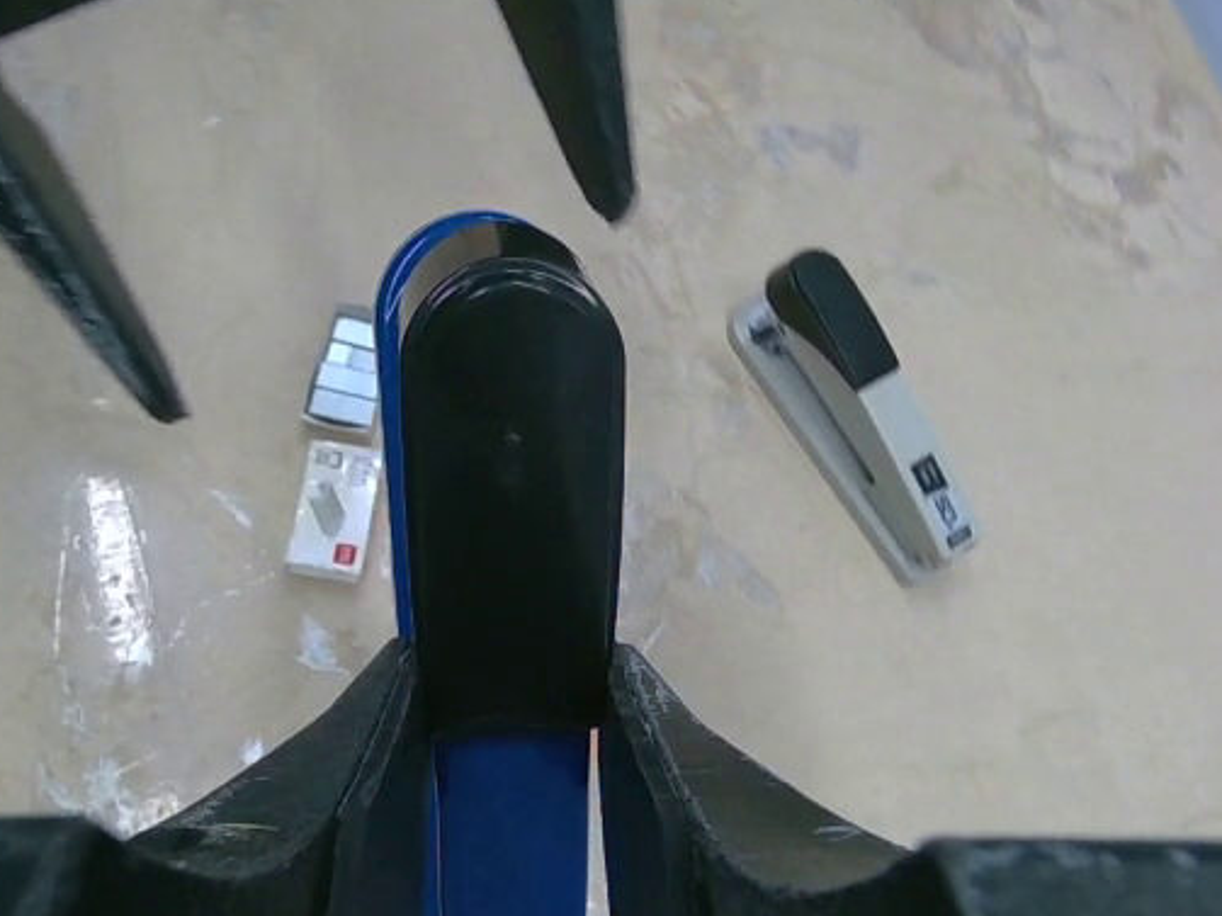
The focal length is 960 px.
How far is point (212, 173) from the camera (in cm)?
44.2
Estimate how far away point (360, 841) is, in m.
0.077
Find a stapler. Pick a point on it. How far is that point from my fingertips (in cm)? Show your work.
Where the fingertips would meet: at (518, 659), depth ≈ 14.9 cm
Stapler: at (807, 336), depth ≈ 40.7 cm
Forward = object depth - fingertip depth = 40.7 - 14.9 = 25.8 cm
Right of the fingertips ≈ 12.1 cm
Down from the fingertips ≈ -10.7 cm
Total distance = sqrt(forward^2 + right^2 + down^2) = sqrt(25.8^2 + 12.1^2 + (-10.7)^2) = 30.4 cm
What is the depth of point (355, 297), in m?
0.434
